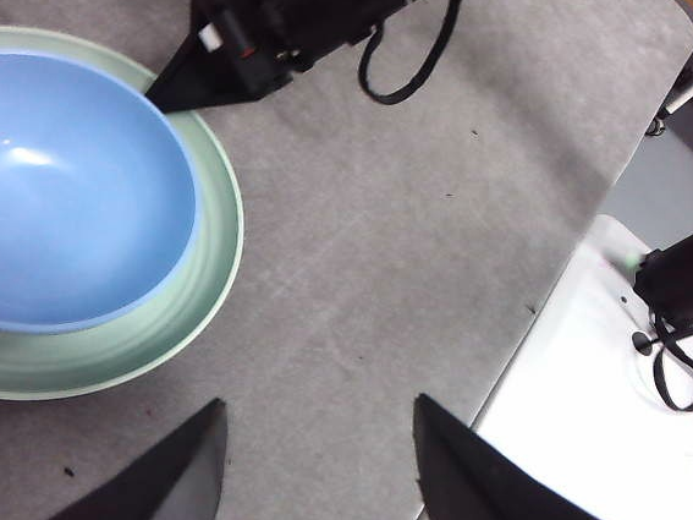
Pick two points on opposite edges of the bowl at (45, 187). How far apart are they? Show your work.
Real size ≈ 13.0 cm
Edge pixels: (60, 56), (60, 332)
Apparent size = 332 - 56 = 276 px
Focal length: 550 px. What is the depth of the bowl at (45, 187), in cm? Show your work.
Depth = focal length × real size / apparent size = 550 × 13.0 / 276 = 25.9 cm
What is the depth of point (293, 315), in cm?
33.6
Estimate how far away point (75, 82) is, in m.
0.273
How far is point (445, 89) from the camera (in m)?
0.485
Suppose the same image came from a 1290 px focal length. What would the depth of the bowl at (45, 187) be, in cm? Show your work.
Depth = focal length × real size / apparent size = 1290 × 13.0 / 276 = 60.8 cm
